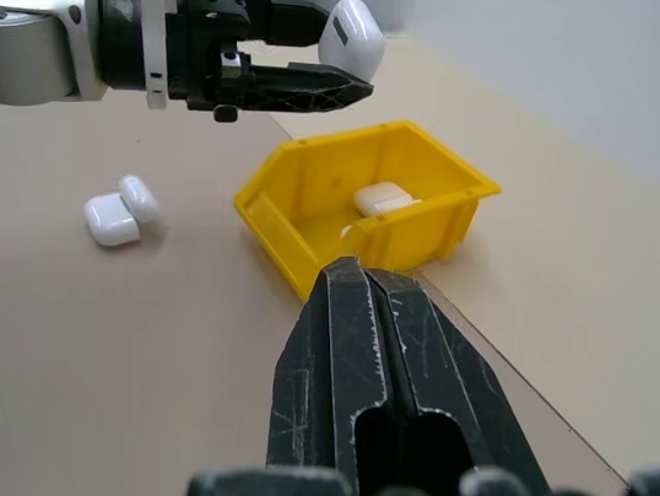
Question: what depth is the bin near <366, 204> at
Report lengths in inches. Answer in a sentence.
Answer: Along the camera's viewing axis, the bin near <366, 204> is 16.6 inches out.

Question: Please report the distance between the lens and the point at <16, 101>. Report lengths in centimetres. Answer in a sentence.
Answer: The point at <16, 101> is at a depth of 23.9 centimetres.

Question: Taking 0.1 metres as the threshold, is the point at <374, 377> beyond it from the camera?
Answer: no

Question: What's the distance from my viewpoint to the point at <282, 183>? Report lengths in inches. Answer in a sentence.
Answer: Relative to the camera, the point at <282, 183> sits at a depth of 14.8 inches.

